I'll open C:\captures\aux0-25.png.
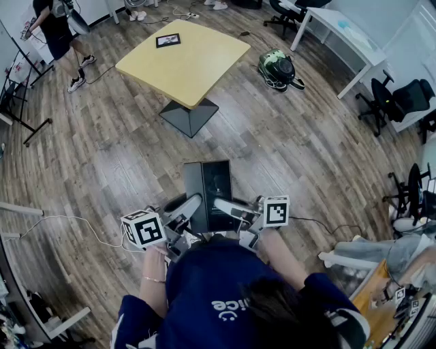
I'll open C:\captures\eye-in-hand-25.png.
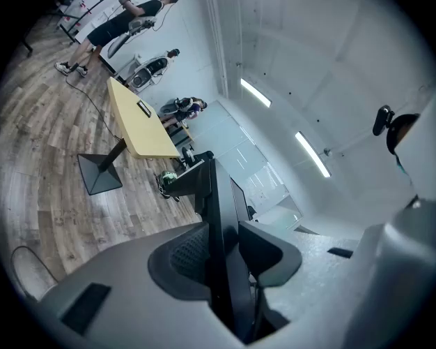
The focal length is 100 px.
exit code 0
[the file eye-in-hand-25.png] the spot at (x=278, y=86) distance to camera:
2.20 metres.
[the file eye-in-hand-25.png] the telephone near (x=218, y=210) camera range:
0.10 metres.
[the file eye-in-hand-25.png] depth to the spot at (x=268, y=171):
3.12 metres.
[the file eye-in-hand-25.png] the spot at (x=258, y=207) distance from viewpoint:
3.00 metres.
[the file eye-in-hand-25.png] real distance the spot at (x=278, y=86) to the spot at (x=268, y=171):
2.61 metres.
